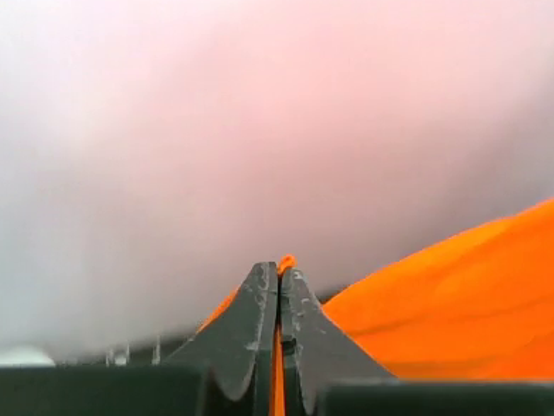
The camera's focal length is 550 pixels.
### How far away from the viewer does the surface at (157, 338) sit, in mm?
707 mm

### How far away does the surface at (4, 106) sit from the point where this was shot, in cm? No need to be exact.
42 cm

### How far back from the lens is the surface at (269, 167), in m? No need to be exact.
0.57 m

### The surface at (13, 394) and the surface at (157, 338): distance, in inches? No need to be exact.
28 in

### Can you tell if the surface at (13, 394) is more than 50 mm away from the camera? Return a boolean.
False

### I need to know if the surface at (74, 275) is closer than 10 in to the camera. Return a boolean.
False

